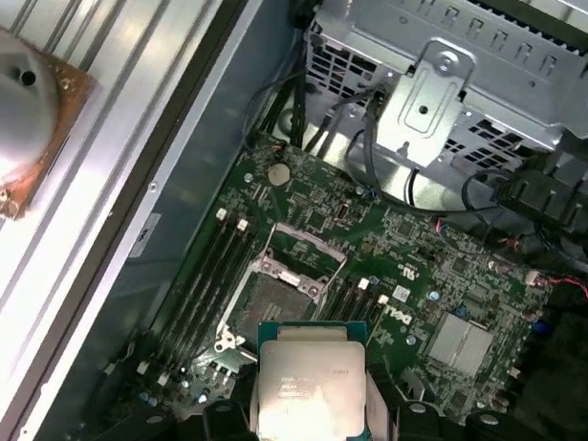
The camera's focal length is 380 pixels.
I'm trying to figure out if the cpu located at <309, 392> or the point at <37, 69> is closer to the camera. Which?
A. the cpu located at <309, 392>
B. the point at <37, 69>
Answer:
A. the cpu located at <309, 392>
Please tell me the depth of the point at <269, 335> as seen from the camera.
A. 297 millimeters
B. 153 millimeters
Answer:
B. 153 millimeters
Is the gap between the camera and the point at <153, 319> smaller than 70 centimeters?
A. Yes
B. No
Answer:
A. Yes
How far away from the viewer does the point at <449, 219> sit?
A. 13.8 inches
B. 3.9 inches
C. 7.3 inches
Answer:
A. 13.8 inches
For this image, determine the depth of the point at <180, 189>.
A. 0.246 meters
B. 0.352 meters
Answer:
A. 0.246 meters
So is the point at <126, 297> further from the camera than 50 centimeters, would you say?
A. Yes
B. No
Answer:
B. No
